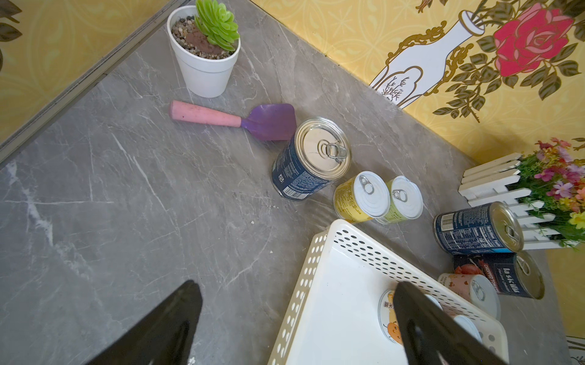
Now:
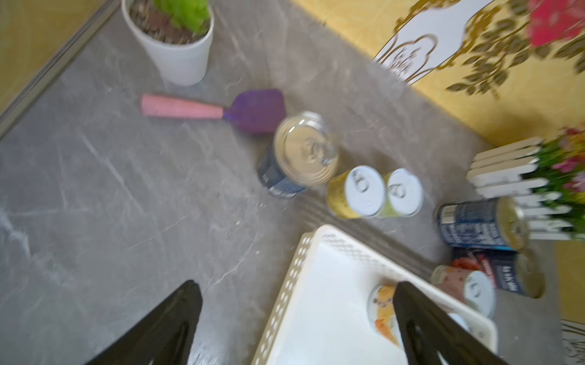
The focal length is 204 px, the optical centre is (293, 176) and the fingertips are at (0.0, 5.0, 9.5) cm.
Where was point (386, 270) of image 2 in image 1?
[396, 268]
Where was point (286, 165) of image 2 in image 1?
[304, 160]
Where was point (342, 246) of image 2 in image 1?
[354, 243]
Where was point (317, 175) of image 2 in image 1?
[332, 171]
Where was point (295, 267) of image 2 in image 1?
[309, 265]
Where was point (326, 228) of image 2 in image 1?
[340, 222]
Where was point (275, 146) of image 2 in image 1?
[295, 143]
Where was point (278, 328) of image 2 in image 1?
[296, 326]
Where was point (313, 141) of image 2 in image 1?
[327, 142]
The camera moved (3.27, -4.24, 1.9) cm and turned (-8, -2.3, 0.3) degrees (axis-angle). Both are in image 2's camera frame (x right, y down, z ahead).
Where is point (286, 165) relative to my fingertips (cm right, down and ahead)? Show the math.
Same point in image 1: (304, 160)
Lens distortion: small
Without the rotation = (304, 160) rotated by (8, 2.3, -0.3) degrees = (312, 131)
Disparity in y = 131 - 165 = -34 px
Pixels from centre = 131 - 176 = -45 px
Depth = (focal length * move down - pixels from centre * move ahead) / disparity = (204 * (-4.24) - (-45) * 1.9) / (-34) = (-864.96 - (-85.5)) / (-34) = -779.46 / (-34) = 22.9 cm
Right of the camera = (x - centre x) * depth / focal length = (286 - 293) * 22.9 / 204 = -0.8 cm
Down from the camera = (y - centre y) * depth / focal length = (165 - 176) * 22.9 / 204 = -1.2 cm
From the fingertips = (right, down, depth) - fingertips = (-0.8, -1.2, 22.9) - (0.0, 5.0, 9.5) = (-0.8, -6.2, 13.4) cm
Between the fingers? no
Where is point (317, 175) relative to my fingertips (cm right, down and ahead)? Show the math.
Same point in image 1: (332, 171)
Lens distortion: small
Without the rotation = (332, 171) rotated by (8, 2.3, -0.3) degrees = (341, 142)
Disparity in y = 142 - 175 = -33 px
Pixels from centre = 142 - 176 = -34 px
Depth = (focal length * move down - pixels from centre * move ahead) / disparity = (204 * (-4.24) - (-34) * 1.9) / (-33) = (-864.96 - (-64.6)) / (-33) = -800.36 / (-33) = 24.3 cm
Right of the camera = (x - centre x) * depth / focal length = (317 - 293) * 24.3 / 204 = 2.9 cm
Down from the camera = (y - centre y) * depth / focal length = (175 - 176) * 24.3 / 204 = -0.1 cm
From the fingertips = (right, down, depth) - fingertips = (2.9, -0.1, 24.3) - (0.0, 5.0, 9.5) = (2.9, -5.1, 14.8) cm
Between the fingers? no
